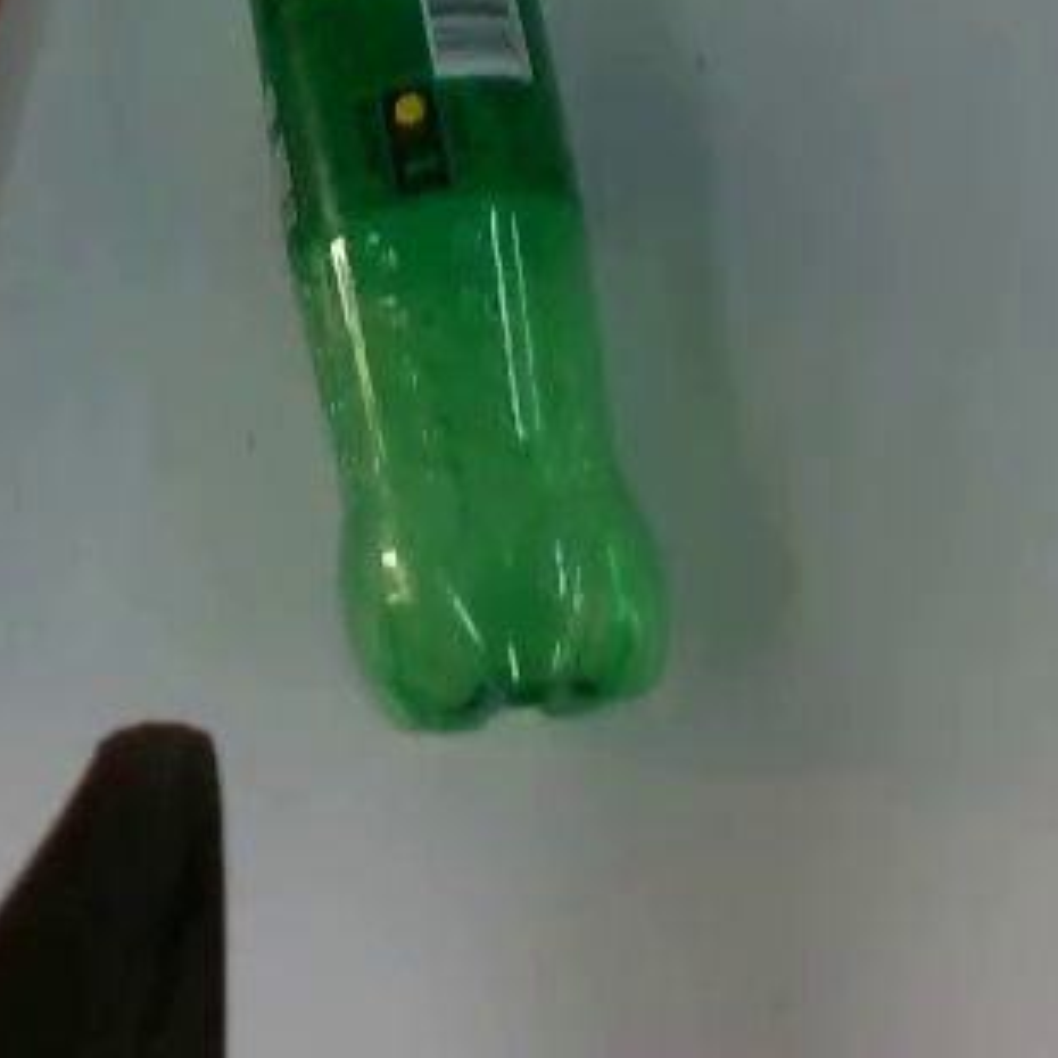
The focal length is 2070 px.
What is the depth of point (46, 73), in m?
0.476
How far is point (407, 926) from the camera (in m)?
0.419
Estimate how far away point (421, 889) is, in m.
0.421
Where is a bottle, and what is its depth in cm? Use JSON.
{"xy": [496, 544], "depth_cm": 39.1}
